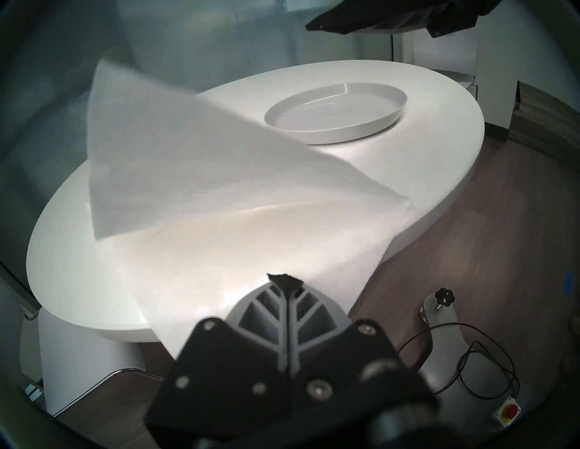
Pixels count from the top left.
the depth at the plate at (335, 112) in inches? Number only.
11.7

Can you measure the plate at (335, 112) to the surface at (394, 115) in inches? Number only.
3.7

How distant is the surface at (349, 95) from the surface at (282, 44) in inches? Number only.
36.9

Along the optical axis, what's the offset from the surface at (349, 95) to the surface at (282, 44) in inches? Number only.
25.4

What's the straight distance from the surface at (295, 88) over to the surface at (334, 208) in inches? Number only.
16.1

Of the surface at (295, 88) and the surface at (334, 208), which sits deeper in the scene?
surface at (295, 88)

